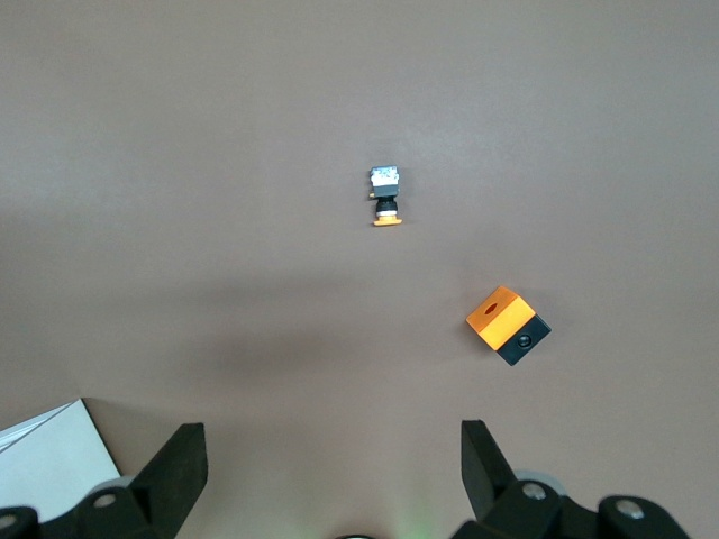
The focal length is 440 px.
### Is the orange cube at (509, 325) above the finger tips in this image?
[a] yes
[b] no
[a] yes

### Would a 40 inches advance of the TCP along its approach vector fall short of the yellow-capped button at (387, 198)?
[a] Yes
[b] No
[b] No

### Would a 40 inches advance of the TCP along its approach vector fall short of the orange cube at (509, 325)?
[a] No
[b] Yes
[a] No

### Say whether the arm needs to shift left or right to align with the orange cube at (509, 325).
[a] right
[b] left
[a] right

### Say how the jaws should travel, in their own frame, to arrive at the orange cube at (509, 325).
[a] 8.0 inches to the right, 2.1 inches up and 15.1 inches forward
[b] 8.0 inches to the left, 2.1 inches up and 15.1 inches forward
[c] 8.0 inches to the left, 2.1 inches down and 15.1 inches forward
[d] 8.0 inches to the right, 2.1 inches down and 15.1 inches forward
[d] 8.0 inches to the right, 2.1 inches down and 15.1 inches forward

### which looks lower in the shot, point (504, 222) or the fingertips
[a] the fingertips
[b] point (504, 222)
[a] the fingertips

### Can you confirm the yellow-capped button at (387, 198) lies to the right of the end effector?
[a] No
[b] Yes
[b] Yes

